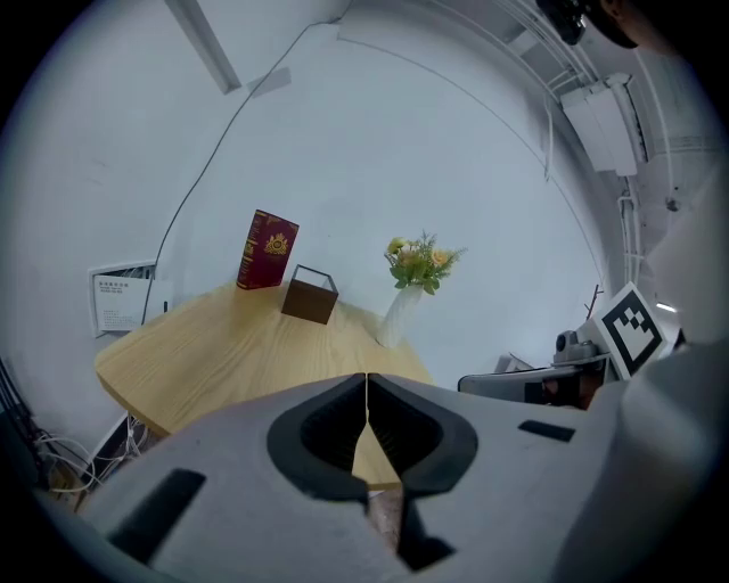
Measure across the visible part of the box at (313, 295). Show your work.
Real size ≈ 12.6 cm
Endpoints: (288, 287), (335, 303)
Size in pixels = √((335 - 288)² + (303 - 287)²) = 50 px
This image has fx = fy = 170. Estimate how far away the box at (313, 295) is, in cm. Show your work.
Depth = focal length · real size / size in pixels = 170 · 12.6 / 50 = 42.8 cm
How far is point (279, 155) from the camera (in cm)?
52.5
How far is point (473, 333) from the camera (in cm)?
84.3
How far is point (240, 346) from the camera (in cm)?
24.7
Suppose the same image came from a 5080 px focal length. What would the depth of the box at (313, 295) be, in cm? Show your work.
Depth = focal length · real size / size in pixels = 5080 · 12.6 / 50 = 1280.2 cm
